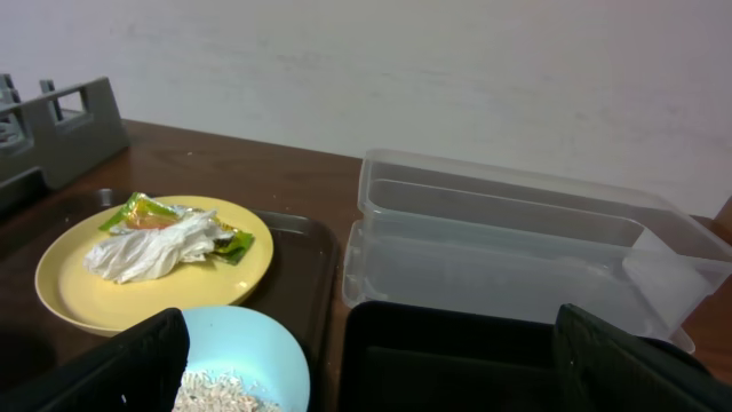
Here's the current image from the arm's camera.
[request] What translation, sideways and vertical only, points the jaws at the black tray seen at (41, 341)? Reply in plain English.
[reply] To center the black tray seen at (41, 341) on the tool axis, the gripper moves 22.6cm to the left and 12.4cm down.
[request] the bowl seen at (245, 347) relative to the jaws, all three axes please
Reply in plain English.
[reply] To bring the fingertips to the bowl seen at (245, 347), the gripper must move 8.1cm to the left, 12.3cm down and 11.7cm forward.
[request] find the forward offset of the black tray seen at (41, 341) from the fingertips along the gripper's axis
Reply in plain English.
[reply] Along the gripper's pointing direction, the black tray seen at (41, 341) lies ahead of the fingertips by 12.2cm.
